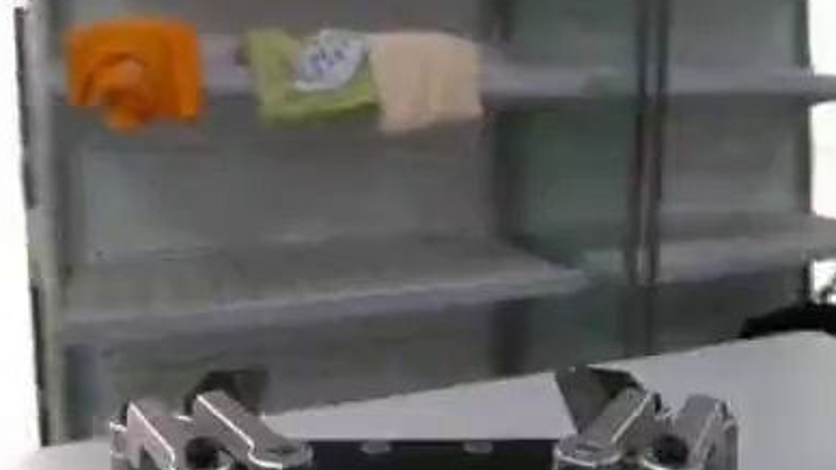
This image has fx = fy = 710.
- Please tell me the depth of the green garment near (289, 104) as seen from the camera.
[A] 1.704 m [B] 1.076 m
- [B]
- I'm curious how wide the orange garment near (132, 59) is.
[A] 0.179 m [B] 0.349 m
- [A]
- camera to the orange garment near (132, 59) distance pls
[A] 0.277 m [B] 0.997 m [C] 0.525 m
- [B]
